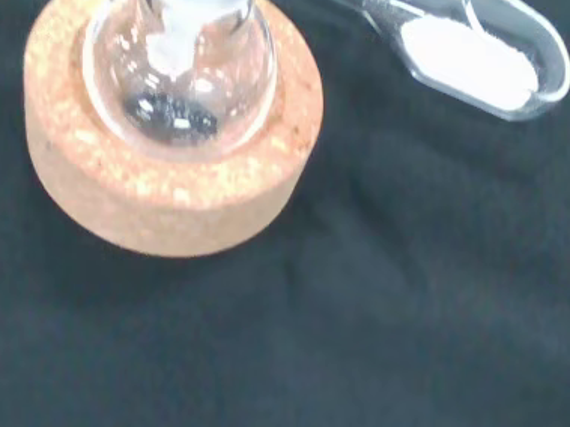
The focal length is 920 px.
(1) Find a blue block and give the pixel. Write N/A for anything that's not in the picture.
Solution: N/A
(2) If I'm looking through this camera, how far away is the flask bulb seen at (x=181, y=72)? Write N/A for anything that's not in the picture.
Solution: about 23.4 cm
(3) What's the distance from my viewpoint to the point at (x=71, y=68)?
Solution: about 24.2 cm
